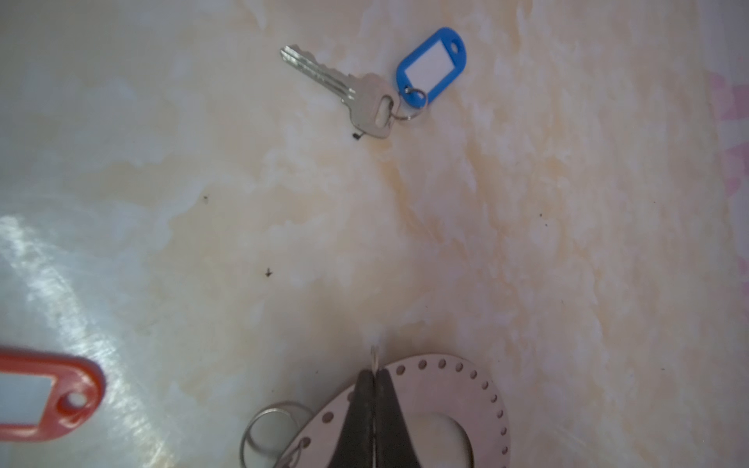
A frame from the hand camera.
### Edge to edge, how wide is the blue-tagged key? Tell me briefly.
It measures about 2.3 cm.

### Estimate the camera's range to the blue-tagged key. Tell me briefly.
Roughly 12.9 cm from the viewpoint.

